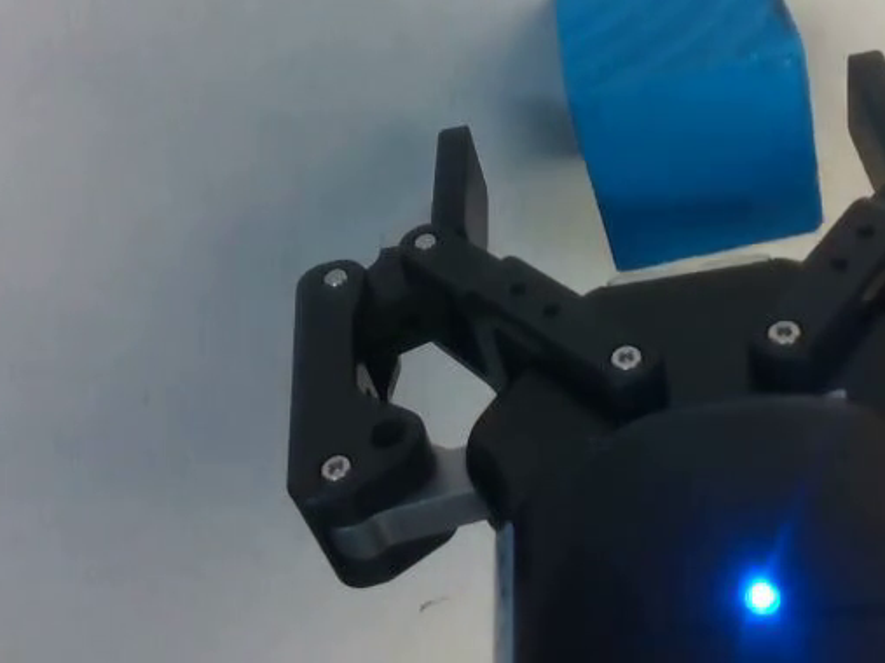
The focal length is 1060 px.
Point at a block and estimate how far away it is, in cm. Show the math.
Location: (681, 53)
Opposite edges: (579, 136), (807, 79)
Size in pixels = sqrt((807 - 579)^2 + (136 - 79)^2) = 235 px
True size: about 4.7 cm
Depth = focal length * true size / size in pixels = 1060 * 4.7 / 235 = 21.2 cm
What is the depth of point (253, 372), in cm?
34.2
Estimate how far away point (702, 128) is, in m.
0.22
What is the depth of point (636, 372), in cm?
13.4
